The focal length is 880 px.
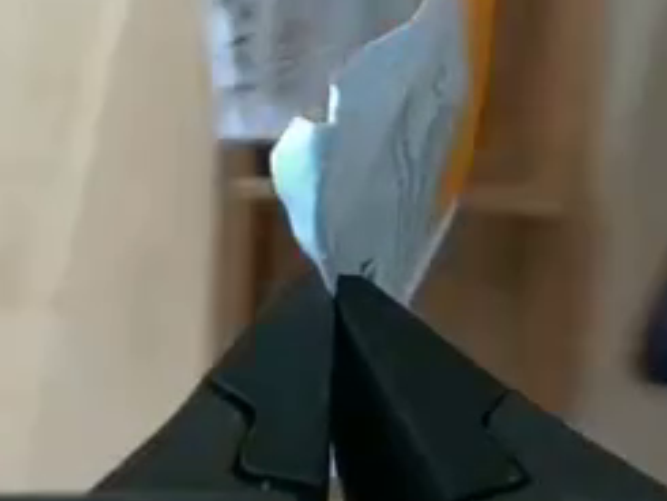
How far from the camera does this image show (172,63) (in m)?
0.238

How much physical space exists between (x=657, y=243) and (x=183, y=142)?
0.414ft

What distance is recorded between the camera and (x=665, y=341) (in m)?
0.231

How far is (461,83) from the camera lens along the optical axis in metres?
0.125

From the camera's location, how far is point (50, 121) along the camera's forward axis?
244 mm

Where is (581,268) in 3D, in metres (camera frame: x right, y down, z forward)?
(0.063, 0.004, 0.233)

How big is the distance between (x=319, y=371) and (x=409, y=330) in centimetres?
1.4

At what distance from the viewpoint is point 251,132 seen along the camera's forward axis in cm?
18.3

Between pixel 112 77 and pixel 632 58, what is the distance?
13.8 centimetres

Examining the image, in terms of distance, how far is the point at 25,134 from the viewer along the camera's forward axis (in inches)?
9.64

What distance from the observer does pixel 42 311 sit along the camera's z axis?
25.1 centimetres

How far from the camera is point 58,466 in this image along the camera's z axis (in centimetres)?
25.6

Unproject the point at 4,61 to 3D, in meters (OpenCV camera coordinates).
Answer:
(-0.095, -0.054, 0.243)

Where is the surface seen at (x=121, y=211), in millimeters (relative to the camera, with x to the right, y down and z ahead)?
(-60, -11, 245)

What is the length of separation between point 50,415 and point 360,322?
188 mm

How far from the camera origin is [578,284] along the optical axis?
23.3cm

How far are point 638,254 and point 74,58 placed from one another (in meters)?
0.160
